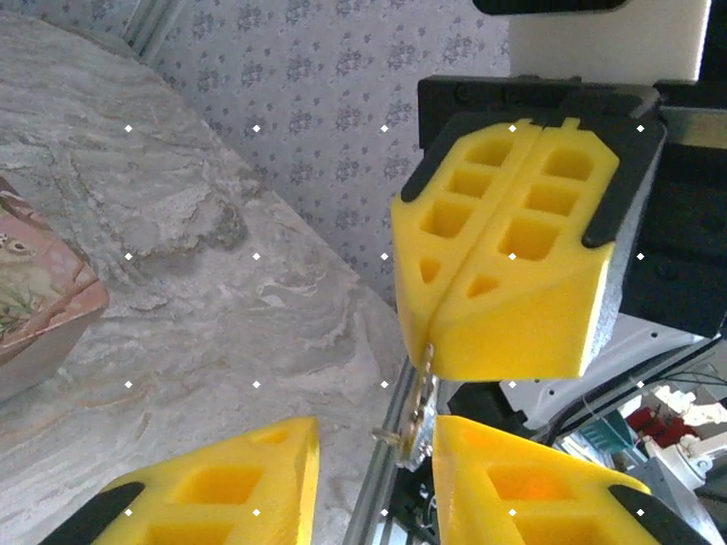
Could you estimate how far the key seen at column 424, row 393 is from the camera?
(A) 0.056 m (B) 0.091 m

B

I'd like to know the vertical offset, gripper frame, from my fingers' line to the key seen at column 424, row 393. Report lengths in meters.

0.010 m up

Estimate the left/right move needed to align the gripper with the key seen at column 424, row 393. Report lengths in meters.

0.010 m to the right

